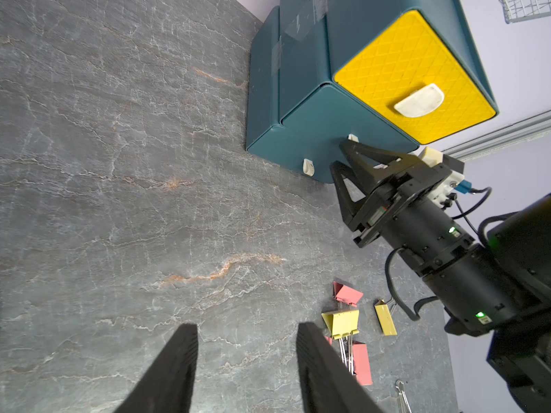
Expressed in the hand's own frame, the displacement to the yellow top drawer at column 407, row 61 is 14 cm right, 10 cm up and 16 cm forward.
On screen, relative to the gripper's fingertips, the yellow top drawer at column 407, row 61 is higher.
